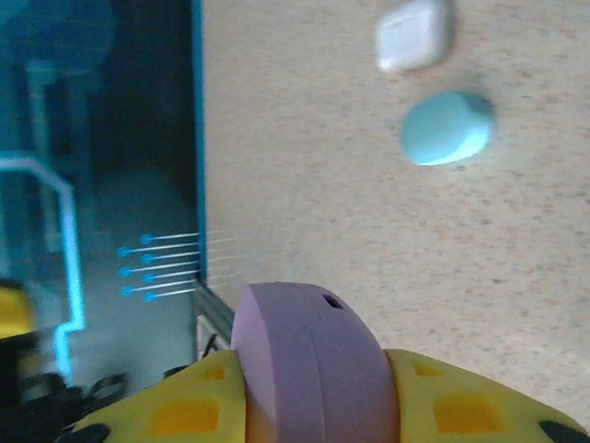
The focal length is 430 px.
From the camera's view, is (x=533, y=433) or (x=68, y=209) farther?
(x=68, y=209)

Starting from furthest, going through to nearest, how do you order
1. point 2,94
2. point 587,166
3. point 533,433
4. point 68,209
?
1. point 68,209
2. point 2,94
3. point 587,166
4. point 533,433

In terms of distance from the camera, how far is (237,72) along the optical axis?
1.902ft

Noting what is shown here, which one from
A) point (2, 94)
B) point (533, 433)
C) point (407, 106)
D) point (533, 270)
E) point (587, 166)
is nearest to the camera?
point (533, 433)

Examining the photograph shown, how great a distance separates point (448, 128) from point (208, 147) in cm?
51.8

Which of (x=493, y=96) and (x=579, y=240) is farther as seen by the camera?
(x=493, y=96)

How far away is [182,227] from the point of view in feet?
2.675

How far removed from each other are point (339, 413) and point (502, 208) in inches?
8.51

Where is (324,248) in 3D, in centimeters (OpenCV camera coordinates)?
(2.9, 2.7, 42.9)

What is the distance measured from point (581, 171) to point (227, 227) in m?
0.518

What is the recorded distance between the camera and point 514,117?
0.238 metres

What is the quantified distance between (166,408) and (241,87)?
54.2cm

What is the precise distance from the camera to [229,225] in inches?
25.88

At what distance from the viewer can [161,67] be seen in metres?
0.740

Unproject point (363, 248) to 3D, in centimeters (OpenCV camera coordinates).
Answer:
(6.0, 2.3, 37.2)

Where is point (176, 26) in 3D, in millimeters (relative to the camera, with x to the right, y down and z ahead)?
(-202, -333, 738)

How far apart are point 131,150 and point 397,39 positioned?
57.8 centimetres

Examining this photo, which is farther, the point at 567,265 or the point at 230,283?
the point at 230,283

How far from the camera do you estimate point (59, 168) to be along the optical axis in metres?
0.700

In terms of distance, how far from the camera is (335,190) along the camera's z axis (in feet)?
1.319

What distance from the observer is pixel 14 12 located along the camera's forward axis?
63.1 cm

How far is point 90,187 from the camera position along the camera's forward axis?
72.7 centimetres
